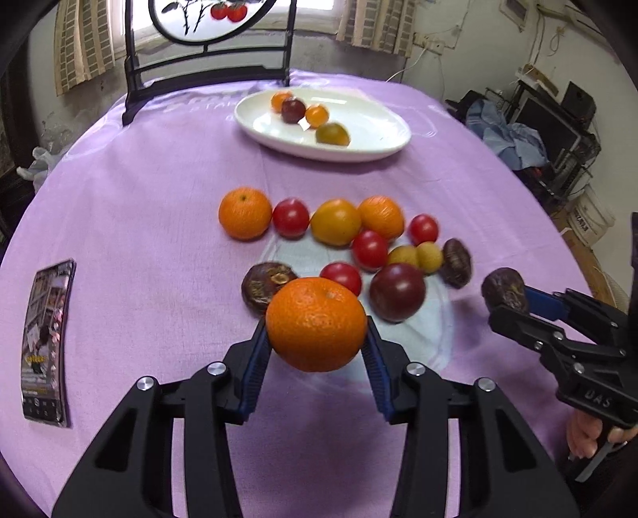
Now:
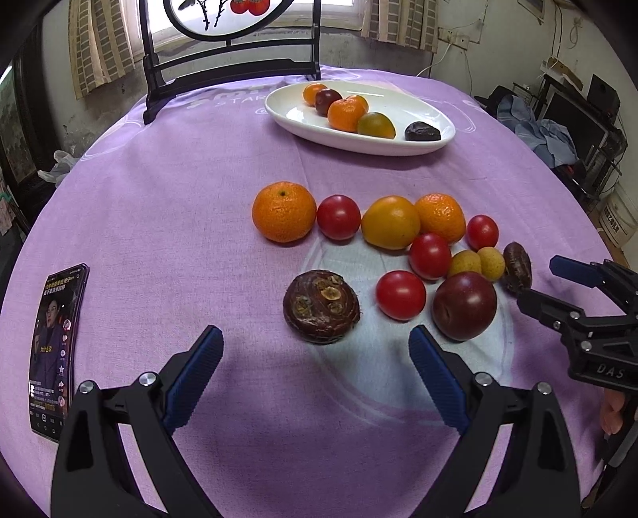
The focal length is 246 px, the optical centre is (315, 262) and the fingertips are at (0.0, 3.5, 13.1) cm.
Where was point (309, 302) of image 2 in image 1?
[260, 285]
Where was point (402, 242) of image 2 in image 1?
[344, 238]
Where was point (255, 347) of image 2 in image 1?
[220, 325]
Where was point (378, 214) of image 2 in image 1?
[323, 215]
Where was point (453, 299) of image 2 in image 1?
[383, 286]
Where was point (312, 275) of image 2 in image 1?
[265, 265]
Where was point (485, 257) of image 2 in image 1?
[423, 251]
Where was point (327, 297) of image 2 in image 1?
[277, 282]
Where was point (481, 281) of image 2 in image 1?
[411, 271]
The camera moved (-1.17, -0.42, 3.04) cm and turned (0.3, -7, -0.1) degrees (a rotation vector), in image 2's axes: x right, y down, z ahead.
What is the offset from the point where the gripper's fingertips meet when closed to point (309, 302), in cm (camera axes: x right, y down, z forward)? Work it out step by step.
Same point in image 1: (260, 285)
Lens distortion: small
Corrected for the turn = (260, 285) rotated by (-0.3, 7, 0.1) degrees = (291, 286)
Disparity in x = 291 - 309 = -18 px
Pixels from centre = 291 - 315 = -24 px
Depth = (focal length * move right - pixels from centre * move ahead) / disparity = (246 * (-1.17) - (-24) * 3.04) / (-18) = (-287.82 - (-72.96)) / (-18) = -214.86 / (-18) = 11.9 cm
Right of the camera = (x - centre x) * depth / focal length = (309 - 315) * 11.9 / 246 = -0.3 cm
Down from the camera = (y - centre y) * depth / focal length = (302 - 262) * 11.9 / 246 = 1.9 cm
From the fingertips = (right, down, depth) - fingertips = (-0.3, 1.9, 11.9) - (0.0, 3.5, 13.1) = (-0.3, -1.6, -1.2) cm
If I closed now, would that point be between the fingertips? maybe
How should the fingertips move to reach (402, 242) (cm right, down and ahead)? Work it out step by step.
Same point in image 1: (344, 238)
Lens distortion: too large to triangulate
Estimated depth ≈ 15.4 cm
Right of the camera ≈ 5.7 cm
Down from the camera ≈ -1.3 cm
From the fingertips = (right, down, depth) - fingertips = (5.7, -1.3, 15.4) - (0.0, 3.5, 13.1) = (5.7, -4.8, 2.3) cm
If I closed now, would that point be between the fingertips? no
